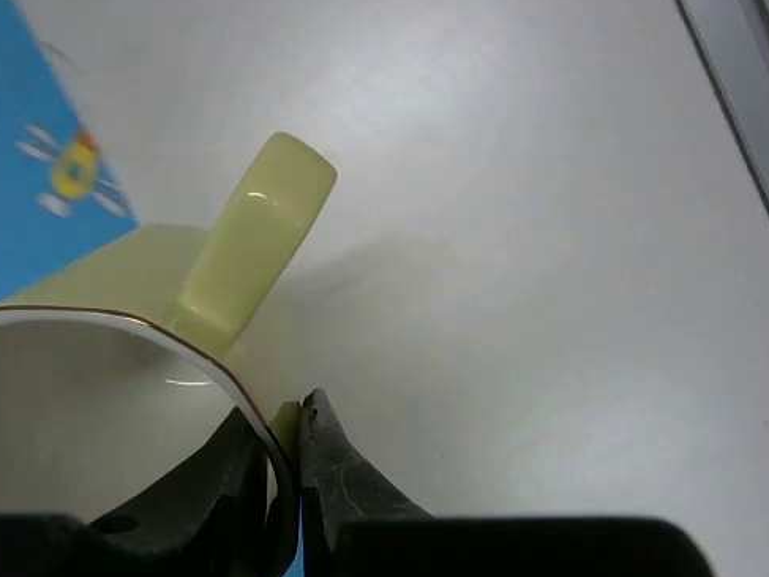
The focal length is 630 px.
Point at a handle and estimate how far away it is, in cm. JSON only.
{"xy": [275, 204], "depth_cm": 11.3}
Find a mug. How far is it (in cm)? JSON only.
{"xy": [68, 394], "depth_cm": 17.0}
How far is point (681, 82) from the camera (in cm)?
26.7
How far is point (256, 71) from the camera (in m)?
0.294
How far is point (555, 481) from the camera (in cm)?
30.5
